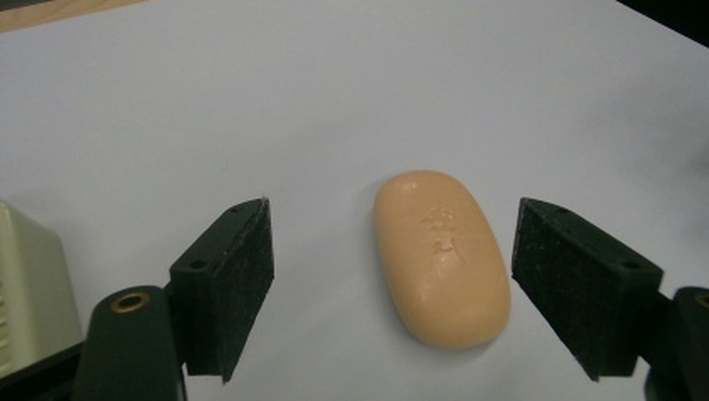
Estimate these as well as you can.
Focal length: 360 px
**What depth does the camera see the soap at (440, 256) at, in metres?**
I'd say 0.16 metres.

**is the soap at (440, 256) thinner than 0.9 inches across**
No

